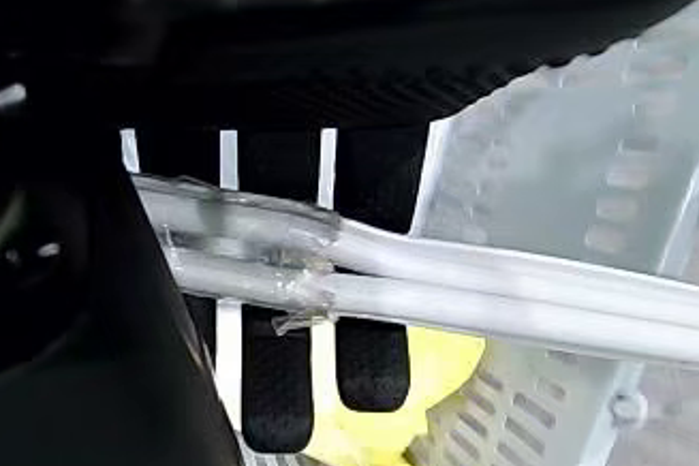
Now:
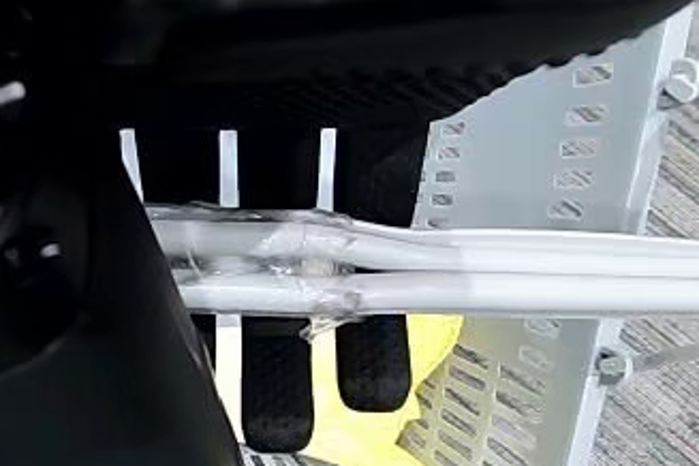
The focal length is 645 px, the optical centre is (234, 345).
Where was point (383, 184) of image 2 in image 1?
on the gripper
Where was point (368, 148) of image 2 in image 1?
on the gripper
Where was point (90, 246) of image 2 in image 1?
on the gripper
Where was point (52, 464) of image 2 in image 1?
on the gripper
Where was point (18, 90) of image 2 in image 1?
on the gripper
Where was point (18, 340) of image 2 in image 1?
on the gripper
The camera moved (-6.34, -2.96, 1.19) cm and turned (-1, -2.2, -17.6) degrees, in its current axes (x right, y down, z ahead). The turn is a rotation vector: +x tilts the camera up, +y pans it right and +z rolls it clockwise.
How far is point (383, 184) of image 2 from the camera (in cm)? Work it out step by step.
Same point in image 1: it moves with the camera, so can't triangulate
Estimated depth ~ 12.3 cm
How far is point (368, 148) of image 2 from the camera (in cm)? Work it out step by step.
Same point in image 1: it moves with the camera, so can't triangulate
Estimated depth ~ 11.7 cm
